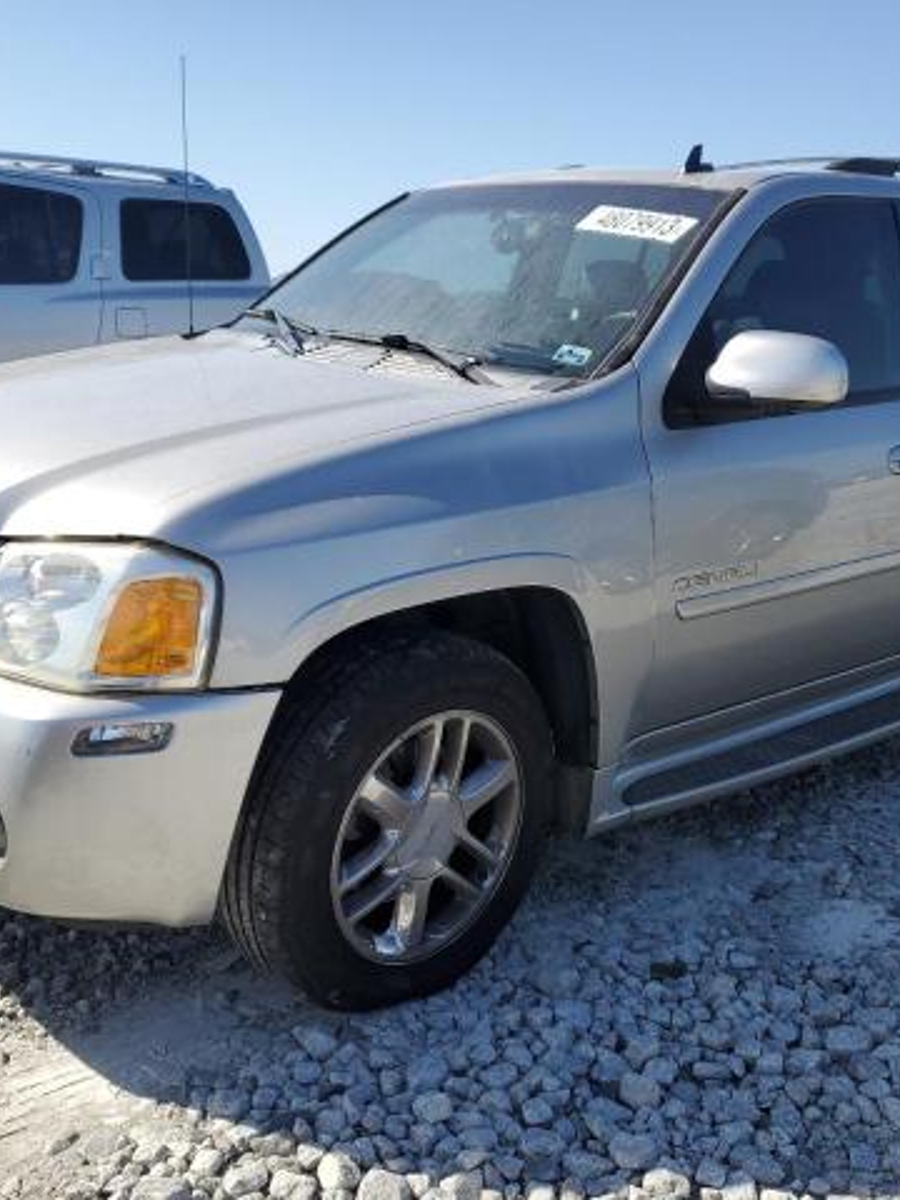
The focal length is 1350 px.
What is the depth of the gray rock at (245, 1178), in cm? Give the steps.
Edges: (222, 1178), (269, 1178)
Real span ~ 8.1 cm
Span in pixels = 269 - 222 = 47 px
Distance = focal length * real span / span in pixels = 1350 * 8.1 / 47 = 232.7 cm
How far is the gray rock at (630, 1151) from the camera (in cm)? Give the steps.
Edges: (608, 1151), (659, 1151)
Real span ~ 9.2 cm
Span in pixels = 659 - 608 = 51 px
Distance = focal length * real span / span in pixels = 1350 * 9.2 / 51 = 243.5 cm
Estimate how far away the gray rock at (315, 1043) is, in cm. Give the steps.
Edges: (295, 1042), (340, 1042)
Real span ~ 8.9 cm
Span in pixels = 340 - 295 = 45 px
Distance = focal length * real span / span in pixels = 1350 * 8.9 / 45 = 267.0 cm
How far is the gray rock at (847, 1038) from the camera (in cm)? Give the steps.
Edges: (824, 1040), (871, 1040)
Real span ~ 10.0 cm
Span in pixels = 871 - 824 = 47 px
Distance = focal length * real span / span in pixels = 1350 * 10.0 / 47 = 287.2 cm
